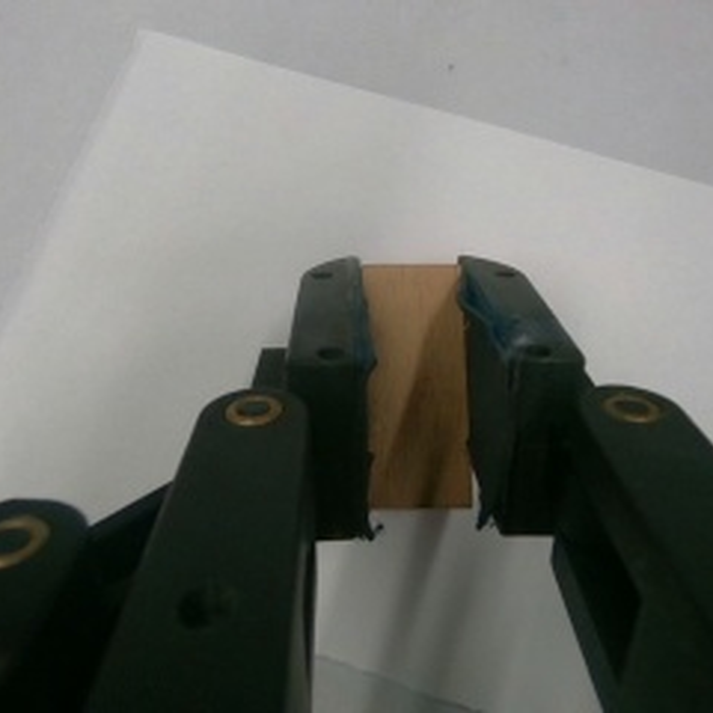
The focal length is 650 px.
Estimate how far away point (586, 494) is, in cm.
7.8
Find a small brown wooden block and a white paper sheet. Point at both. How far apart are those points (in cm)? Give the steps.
Small brown wooden block: at (420, 402), depth ≈ 10.2 cm
White paper sheet: at (649, 268), depth ≈ 11.9 cm
Gap in the image plane ≈ 4.9 cm
Depth gap = 11.9 - 10.2 = 1.7 cm
Straight-line distance = sqrt(gap in the image plane^2 + depth gap^2) = sqrt(4.9^2 + 1.7^2) = 5.2 cm
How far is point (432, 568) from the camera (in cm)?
10.9
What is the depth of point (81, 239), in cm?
12.3
